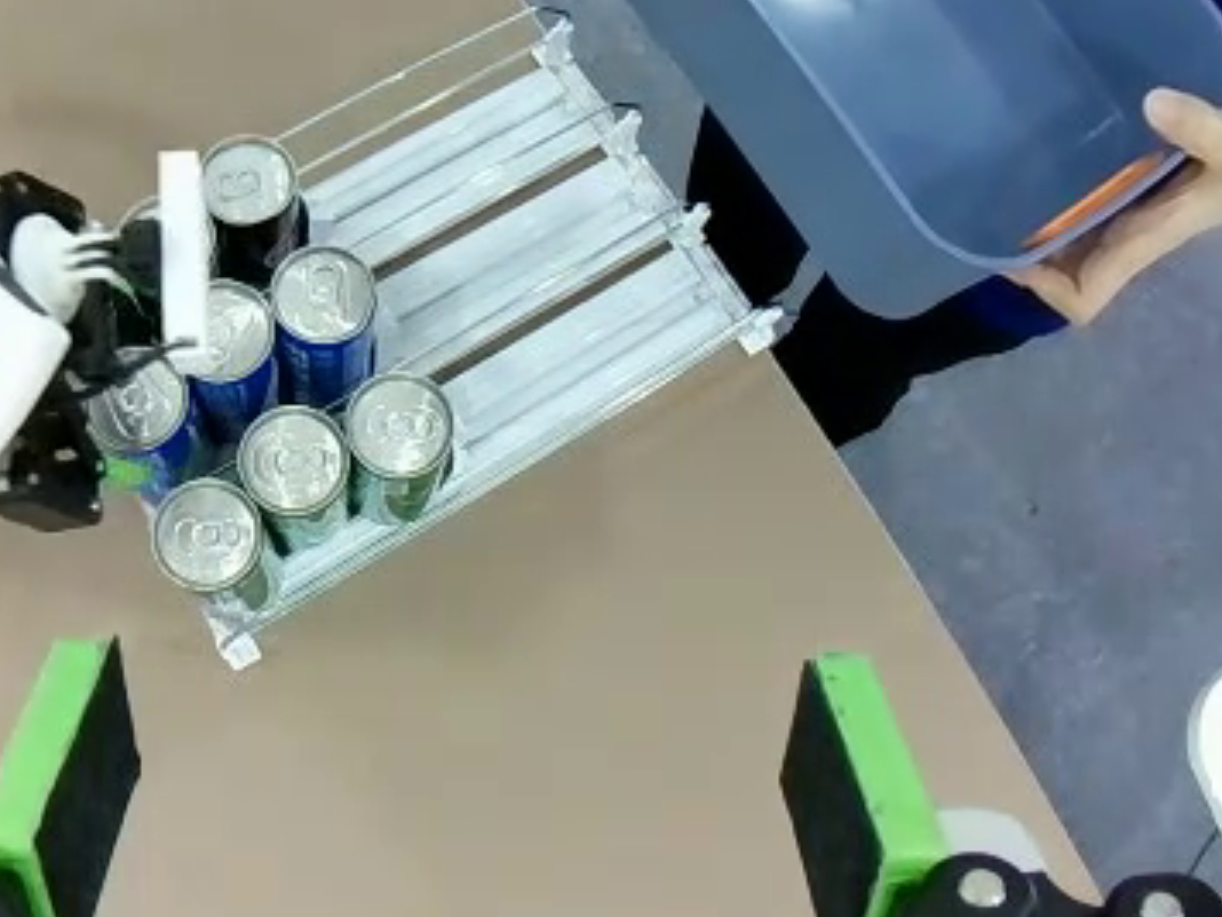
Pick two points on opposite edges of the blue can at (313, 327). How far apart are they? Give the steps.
Actual size: about 4.4 cm
Opposite edges: (279, 327), (372, 327)
Size in the image = 372 - 279 = 93 px
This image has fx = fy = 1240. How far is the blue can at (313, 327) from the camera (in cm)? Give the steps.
Depth = focal length * actual size / size in the image = 1240 * 4.4 / 93 = 58.7 cm
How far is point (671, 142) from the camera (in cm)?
178.1
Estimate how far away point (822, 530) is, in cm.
71.7
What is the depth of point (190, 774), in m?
0.65
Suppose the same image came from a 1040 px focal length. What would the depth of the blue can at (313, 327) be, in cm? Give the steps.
Depth = focal length * actual size / size in the image = 1040 * 4.4 / 93 = 49.2 cm
